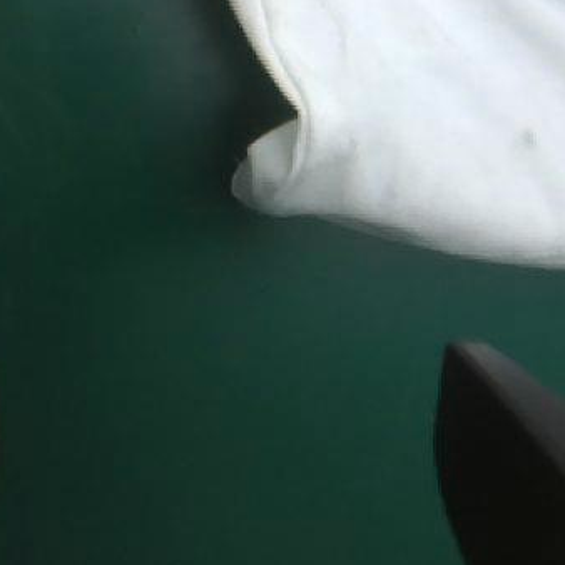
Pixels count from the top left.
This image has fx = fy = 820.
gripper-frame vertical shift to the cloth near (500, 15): 0.039 m up
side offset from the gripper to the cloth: 0.068 m right
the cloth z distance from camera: 0.198 m
